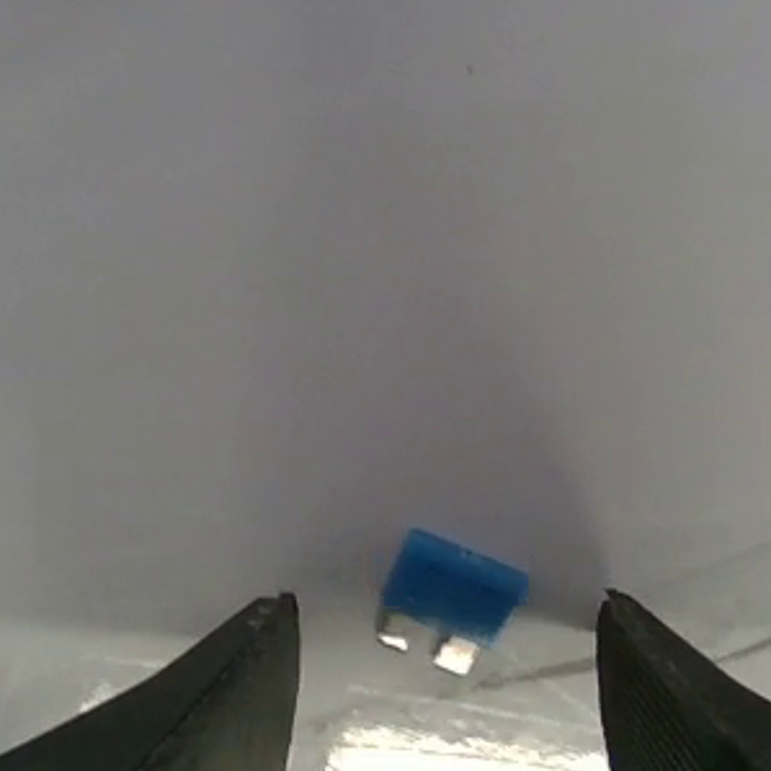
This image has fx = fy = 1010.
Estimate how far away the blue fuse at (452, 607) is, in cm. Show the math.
True size ≈ 1.9 cm
Edge pixels: (386, 580), (500, 628)
Size in pixels = √((500 - 386)² + (628 - 580)²) = 124 px
Depth = focal length · true size / size in pixels = 1010 · 1.9 / 124 = 15.5 cm
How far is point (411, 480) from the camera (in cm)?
14.7
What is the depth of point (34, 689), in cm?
15.7
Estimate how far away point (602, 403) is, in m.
0.144
